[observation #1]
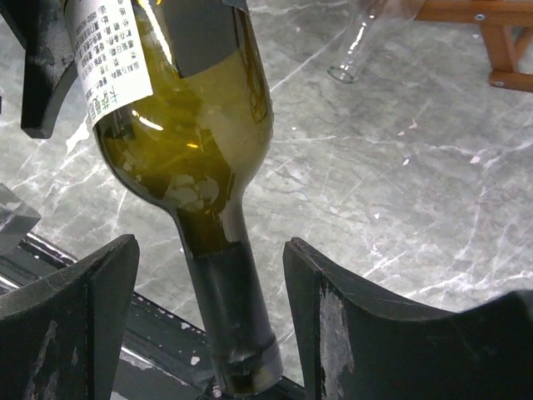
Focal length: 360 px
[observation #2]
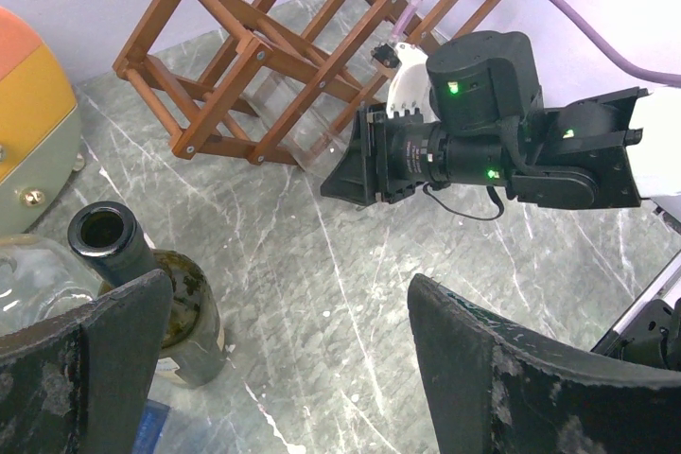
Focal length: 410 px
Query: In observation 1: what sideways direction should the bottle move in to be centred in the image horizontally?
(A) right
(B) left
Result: (A) right
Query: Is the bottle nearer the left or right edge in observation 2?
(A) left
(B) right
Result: (A) left
